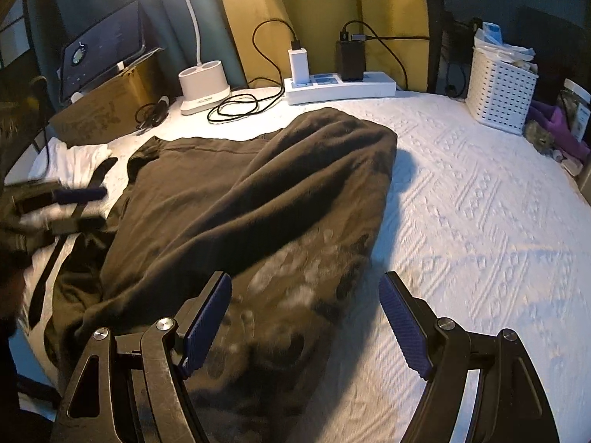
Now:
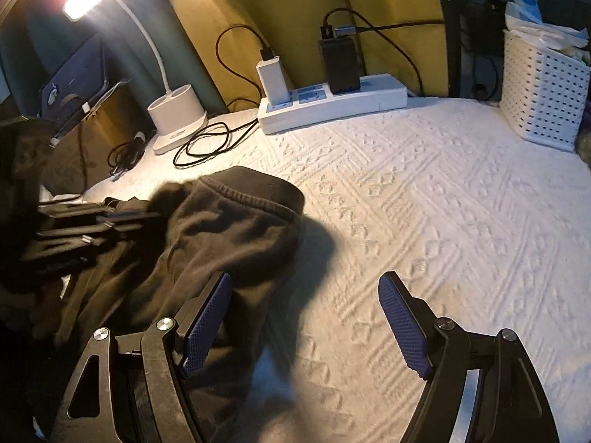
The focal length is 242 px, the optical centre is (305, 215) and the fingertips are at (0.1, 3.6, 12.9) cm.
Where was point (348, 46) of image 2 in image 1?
[359, 47]
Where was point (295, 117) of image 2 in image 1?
[314, 94]
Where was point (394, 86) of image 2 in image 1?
[387, 81]
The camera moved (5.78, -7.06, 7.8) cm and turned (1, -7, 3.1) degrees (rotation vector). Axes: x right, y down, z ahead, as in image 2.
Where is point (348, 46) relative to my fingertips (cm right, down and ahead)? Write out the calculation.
Same point in image 1: (359, 47)
Lens distortion: too large to triangulate
Depth by eye ≈ 21.6 cm
Right of the camera ≈ 4.8 cm
Down from the camera ≈ -18.6 cm
From the fingertips = (right, down, depth) - fingertips = (4.8, -18.6, 21.6) - (0.1, 3.6, 12.9) = (4.7, -22.2, 8.7) cm
Between the fingers? no
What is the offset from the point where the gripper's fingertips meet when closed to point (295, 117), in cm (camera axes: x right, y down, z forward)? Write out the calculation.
Same point in image 1: (314, 94)
Lens distortion: small
Corrected for the turn = (314, 94) rotated by (-1, 7, -3.1) degrees = (337, 97)
Disparity in x = 337 - 295 = 42 px
Pixels from centre = 337 - 305 = 32 px
Depth = (focal length × move right - pixels from centre × move ahead) / disparity = (242 × 5.78 - 32 × 7.8) / 42 = (1398.76 - 249.6) / 42 = 1149.16 / 42 = 27.4 cm
Right of the camera ≈ -1.1 cm
Down from the camera ≈ -11.7 cm
From the fingertips = (right, down, depth) - fingertips = (-1.1, -11.7, 27.4) - (0.1, 3.6, 12.9) = (-1.2, -15.3, 14.5) cm
Between the fingers? no
